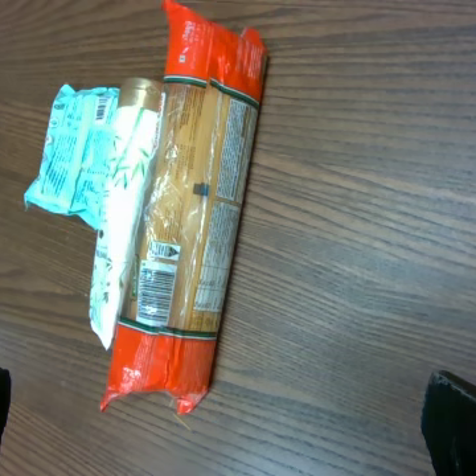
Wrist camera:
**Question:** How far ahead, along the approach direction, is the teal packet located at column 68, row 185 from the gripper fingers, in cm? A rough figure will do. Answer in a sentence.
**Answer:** Counting only the direction the gripper points, the teal packet located at column 68, row 185 is ahead of the jaw tips by 29 cm.

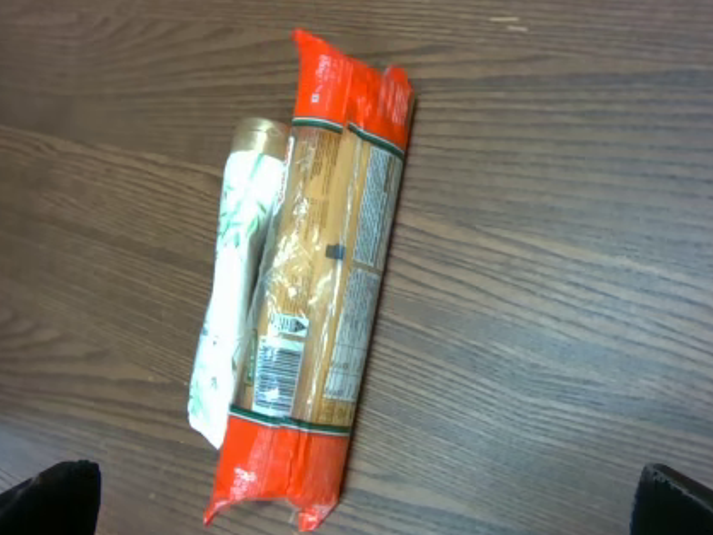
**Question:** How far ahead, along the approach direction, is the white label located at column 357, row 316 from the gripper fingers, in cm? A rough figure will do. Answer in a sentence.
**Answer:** Counting only the direction the gripper points, the white label located at column 357, row 316 is ahead of the jaw tips by 23 cm.

